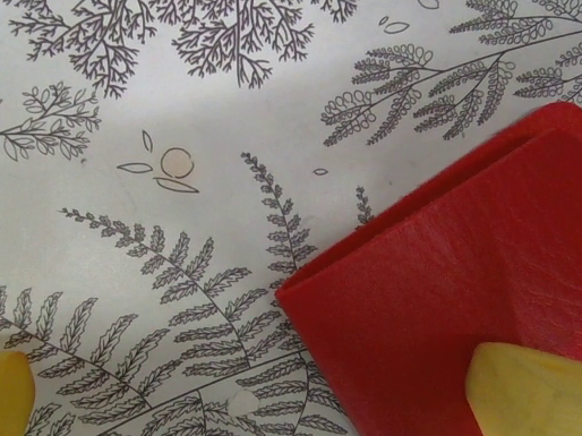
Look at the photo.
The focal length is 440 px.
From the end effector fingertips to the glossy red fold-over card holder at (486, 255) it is 5.5 cm.
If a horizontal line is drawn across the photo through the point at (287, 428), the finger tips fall above it.
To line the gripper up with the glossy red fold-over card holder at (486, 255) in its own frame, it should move 4.9 cm to the right and 2.3 cm up.
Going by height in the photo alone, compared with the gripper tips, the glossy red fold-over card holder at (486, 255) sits higher.
